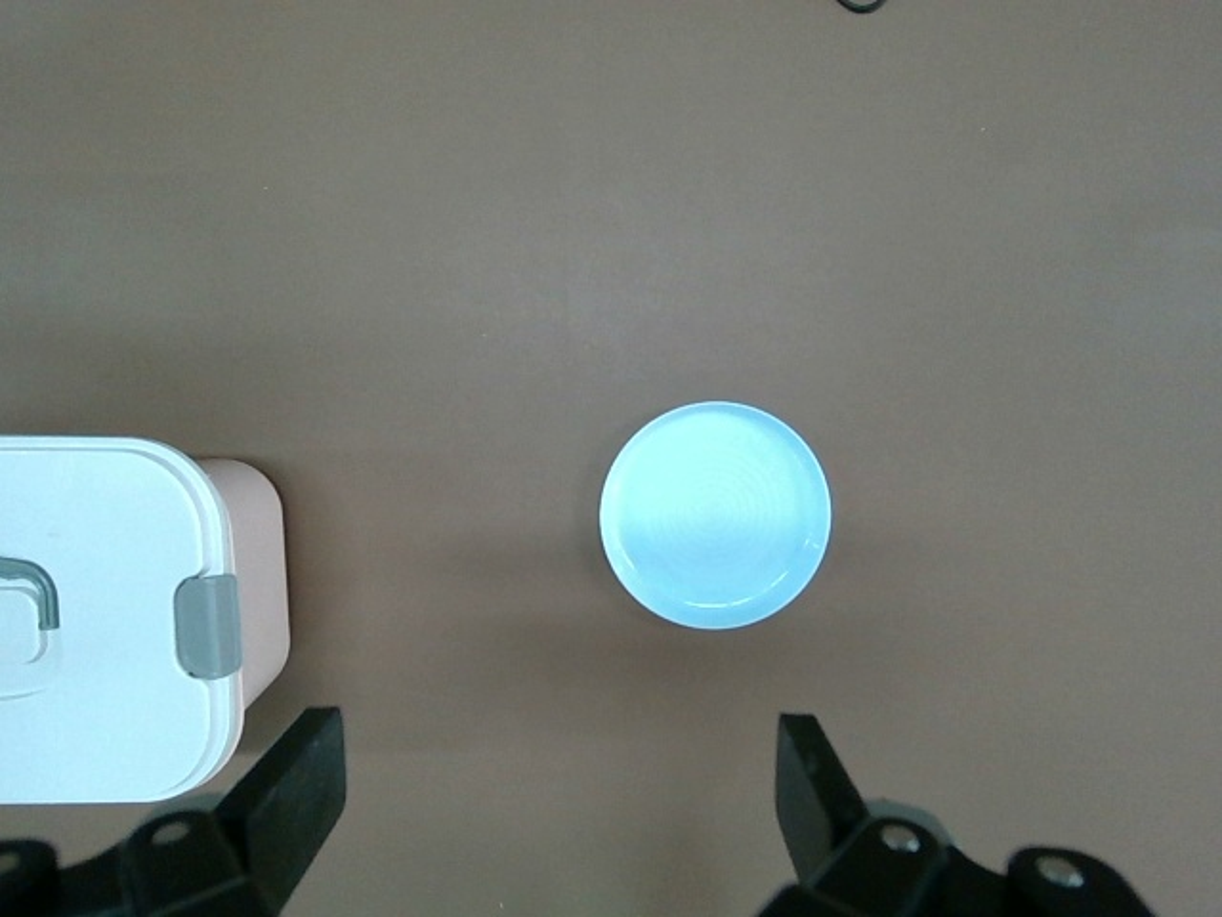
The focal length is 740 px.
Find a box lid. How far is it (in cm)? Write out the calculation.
Location: (121, 631)
Opposite edges: (121, 440), (121, 799)
Size in pixels = 799 − 440 = 359 px
Real size ≈ 23.8 cm
Depth = focal length × real size / size in pixels = 740 × 23.8 / 359 = 49.1 cm
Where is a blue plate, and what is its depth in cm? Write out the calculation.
Location: (715, 520)
Opposite edges: (600, 514), (829, 514)
Size in pixels = 829 − 600 = 229 px
Real size ≈ 18.3 cm
Depth = focal length × real size / size in pixels = 740 × 18.3 / 229 = 59.1 cm
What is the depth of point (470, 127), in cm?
58.7
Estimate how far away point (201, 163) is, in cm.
59.5
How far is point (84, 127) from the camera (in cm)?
59.5
